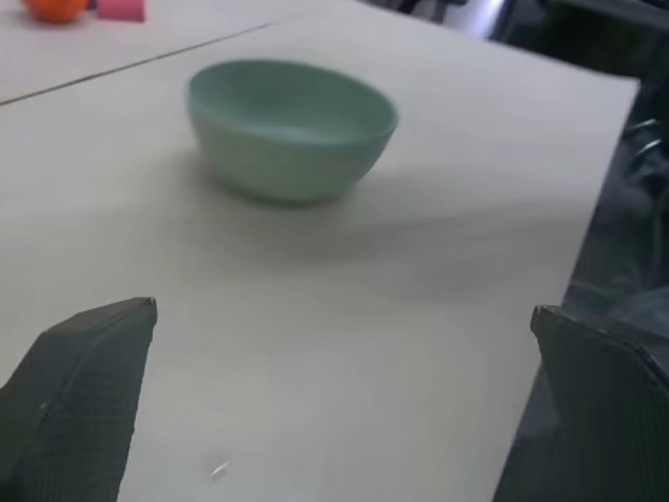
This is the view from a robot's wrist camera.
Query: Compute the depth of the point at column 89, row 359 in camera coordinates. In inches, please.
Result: Roughly 2.7 inches.
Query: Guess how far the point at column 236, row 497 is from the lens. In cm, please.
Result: Approximately 18.8 centimeters.
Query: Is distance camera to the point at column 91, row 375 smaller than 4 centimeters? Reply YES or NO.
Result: NO.
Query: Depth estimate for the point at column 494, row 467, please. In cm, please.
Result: 22.4 centimeters, roughly.
